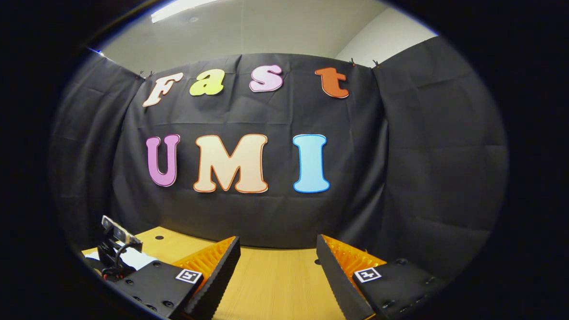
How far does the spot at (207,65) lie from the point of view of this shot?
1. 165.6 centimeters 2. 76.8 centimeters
2. 76.8 centimeters

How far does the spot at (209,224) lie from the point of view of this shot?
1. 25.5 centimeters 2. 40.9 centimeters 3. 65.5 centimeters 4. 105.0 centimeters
3. 65.5 centimeters

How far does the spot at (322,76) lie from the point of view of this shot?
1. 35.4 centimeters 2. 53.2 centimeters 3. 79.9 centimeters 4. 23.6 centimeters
3. 79.9 centimeters

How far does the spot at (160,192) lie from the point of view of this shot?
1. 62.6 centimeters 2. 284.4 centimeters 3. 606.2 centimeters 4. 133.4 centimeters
1. 62.6 centimeters

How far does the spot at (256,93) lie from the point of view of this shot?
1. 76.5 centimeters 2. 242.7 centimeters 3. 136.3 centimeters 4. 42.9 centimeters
1. 76.5 centimeters

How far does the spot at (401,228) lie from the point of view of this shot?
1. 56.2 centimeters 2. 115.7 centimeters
1. 56.2 centimeters

